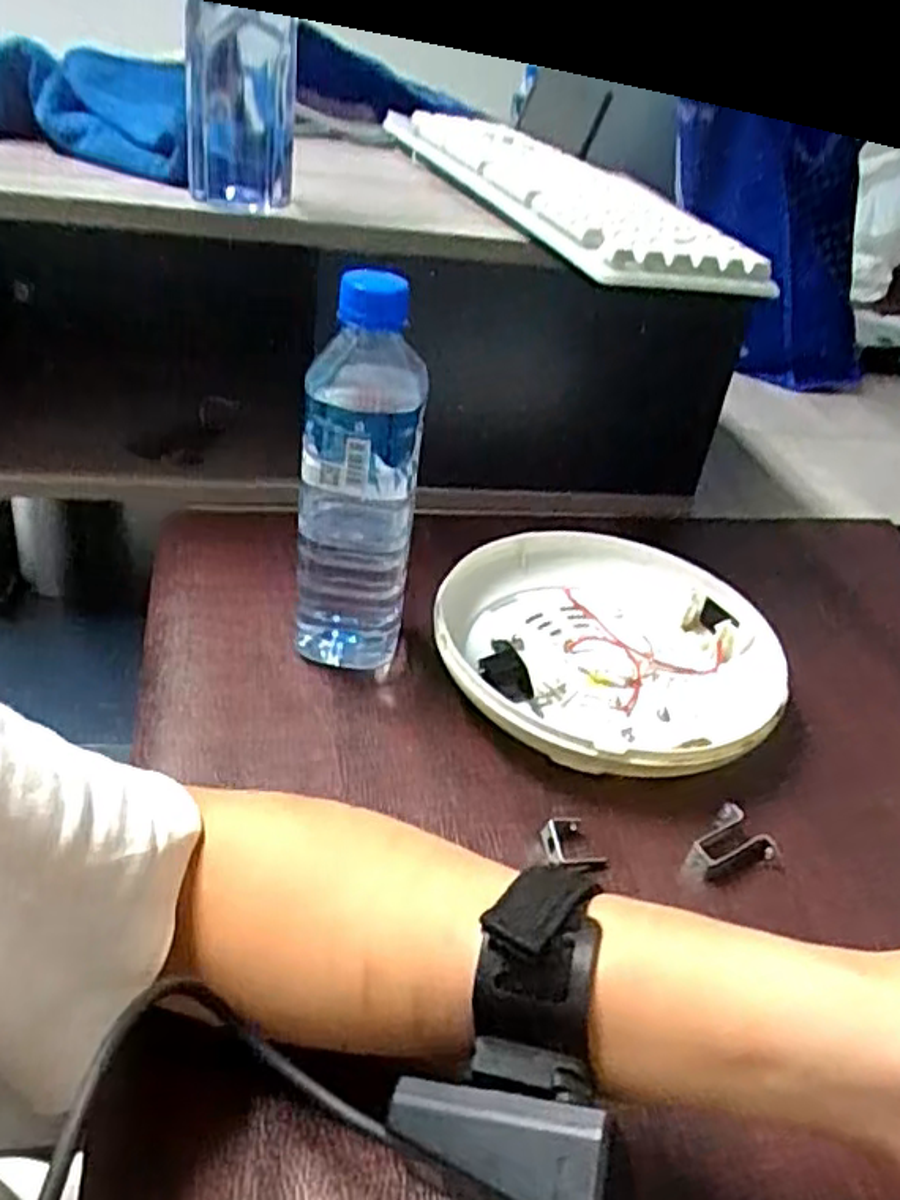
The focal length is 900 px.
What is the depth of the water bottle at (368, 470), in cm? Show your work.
Edge pixels: (374, 267), (348, 670)
Actual size: about 21.8 cm
Size in the image = sqrt((374 - 348)^2 + (670 - 267)^2) = 404 px
Distance = focal length * actual size / size in the image = 900 * 21.8 / 404 = 48.6 cm
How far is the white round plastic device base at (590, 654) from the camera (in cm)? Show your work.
Edge pixels: (434, 597), (782, 716)
Actual size: about 22.1 cm
Size in the image = sqrt((782 - 434)^2 + (716 - 597)^2) = 368 px
Distance = focal length * actual size / size in the image = 900 * 22.1 / 368 = 54.0 cm
